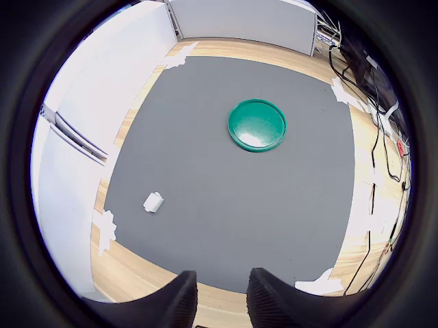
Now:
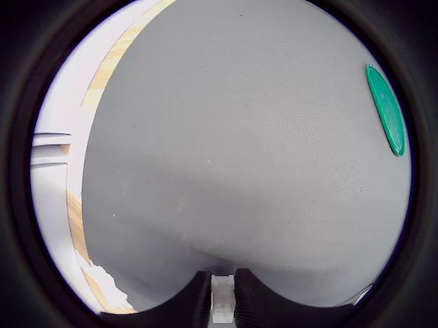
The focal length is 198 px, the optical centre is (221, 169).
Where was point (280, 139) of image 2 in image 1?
[172, 156]
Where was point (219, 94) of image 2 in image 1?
[158, 144]
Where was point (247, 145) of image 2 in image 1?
[163, 158]
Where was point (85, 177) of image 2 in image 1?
[114, 170]
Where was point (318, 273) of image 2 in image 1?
[192, 208]
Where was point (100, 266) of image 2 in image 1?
[108, 212]
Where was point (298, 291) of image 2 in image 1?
[184, 217]
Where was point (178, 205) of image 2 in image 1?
[144, 176]
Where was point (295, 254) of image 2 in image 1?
[177, 193]
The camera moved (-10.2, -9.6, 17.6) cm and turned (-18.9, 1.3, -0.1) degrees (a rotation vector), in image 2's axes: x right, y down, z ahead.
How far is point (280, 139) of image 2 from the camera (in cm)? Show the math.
Match in image 1: (172, 156)
Lens distortion: small
Corrected for the turn = (172, 156) rotated by (18.9, -1.3, 0.1) degrees = (163, 86)
Shift in x = 163 − 280 = -117 px
Pixels from centre = 163 − 221 = -58 px
Depth = (focal length × move right − pixels from centre × move ahead) / shift = (198 × (-10.2) − (-58) × 17.6) / (-117) = (-2019.6 − (-1020.8)) / (-117) = -998.8 / (-117) = 8.5 cm
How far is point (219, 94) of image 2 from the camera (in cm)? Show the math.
Match in image 1: (158, 144)
Lens distortion: too large to triangulate
Depth by eye ≈ 8.1 cm
